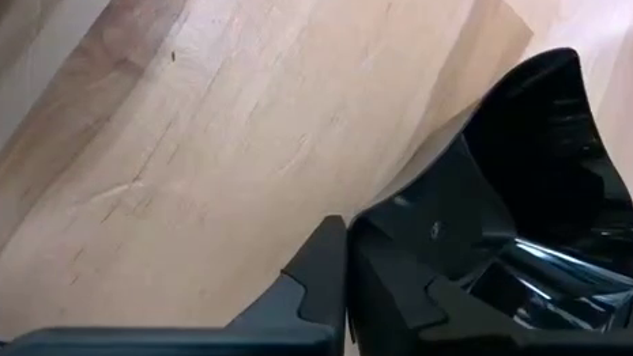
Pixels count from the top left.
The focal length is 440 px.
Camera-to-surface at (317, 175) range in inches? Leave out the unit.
5.2
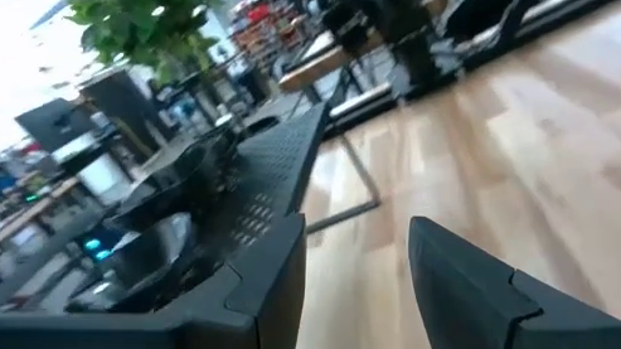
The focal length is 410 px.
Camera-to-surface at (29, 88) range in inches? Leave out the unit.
134.6
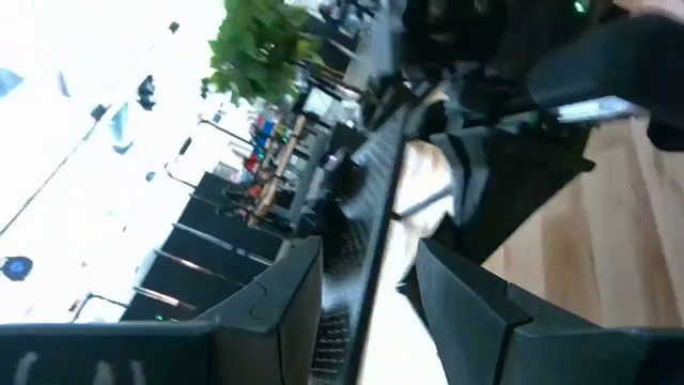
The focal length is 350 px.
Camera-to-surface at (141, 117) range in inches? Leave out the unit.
143.0
